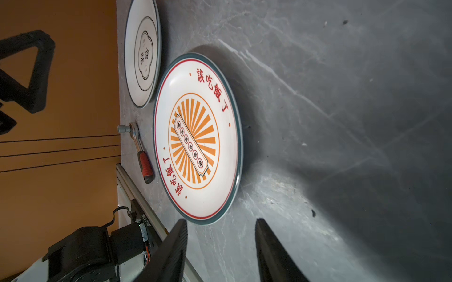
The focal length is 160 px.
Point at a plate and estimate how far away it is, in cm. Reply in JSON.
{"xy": [198, 139], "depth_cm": 18.8}
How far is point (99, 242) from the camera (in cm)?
29.0
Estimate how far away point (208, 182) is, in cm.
17.9
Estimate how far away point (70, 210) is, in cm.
52.0
